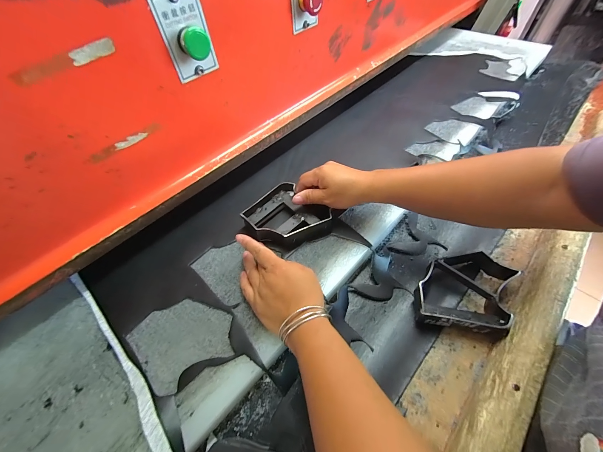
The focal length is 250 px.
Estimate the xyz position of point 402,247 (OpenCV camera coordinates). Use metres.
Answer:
(0.172, 0.037, 0.436)

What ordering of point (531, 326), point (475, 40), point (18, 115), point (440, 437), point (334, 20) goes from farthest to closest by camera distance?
point (475, 40) → point (334, 20) → point (531, 326) → point (440, 437) → point (18, 115)

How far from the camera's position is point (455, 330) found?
13.31 inches

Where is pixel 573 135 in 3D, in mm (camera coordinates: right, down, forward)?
(596, -198, 560)

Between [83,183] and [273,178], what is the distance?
0.278 metres

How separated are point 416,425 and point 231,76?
516mm

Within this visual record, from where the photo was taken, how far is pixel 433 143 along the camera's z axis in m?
0.539

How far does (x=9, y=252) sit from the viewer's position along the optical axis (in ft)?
0.965

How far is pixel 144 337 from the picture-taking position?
333 mm

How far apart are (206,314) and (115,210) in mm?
195

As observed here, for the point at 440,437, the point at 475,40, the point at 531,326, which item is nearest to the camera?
the point at 440,437

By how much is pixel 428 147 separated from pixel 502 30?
107.2 cm

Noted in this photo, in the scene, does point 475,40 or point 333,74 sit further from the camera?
point 475,40

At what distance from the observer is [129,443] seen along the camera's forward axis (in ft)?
0.884

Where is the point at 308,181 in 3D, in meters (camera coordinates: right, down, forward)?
(0.012, -0.070, 0.398)

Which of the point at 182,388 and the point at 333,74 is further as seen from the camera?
the point at 333,74

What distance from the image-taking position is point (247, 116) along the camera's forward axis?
444mm

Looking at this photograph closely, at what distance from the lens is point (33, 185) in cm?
28.2

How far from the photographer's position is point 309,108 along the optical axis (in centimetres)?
52.6

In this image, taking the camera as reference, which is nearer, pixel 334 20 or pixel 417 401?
pixel 417 401

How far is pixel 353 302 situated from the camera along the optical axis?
0.385 metres

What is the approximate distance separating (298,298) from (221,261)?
15.5 centimetres

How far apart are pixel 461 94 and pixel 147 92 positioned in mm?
700
